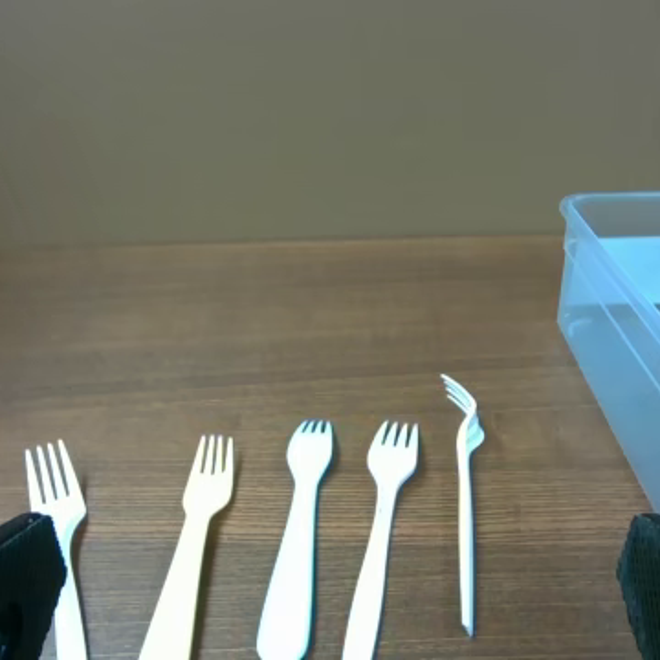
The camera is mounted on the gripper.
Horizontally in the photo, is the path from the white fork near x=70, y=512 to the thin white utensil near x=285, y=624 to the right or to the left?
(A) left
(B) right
B
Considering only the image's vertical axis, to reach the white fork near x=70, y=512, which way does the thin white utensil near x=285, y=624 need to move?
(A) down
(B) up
B
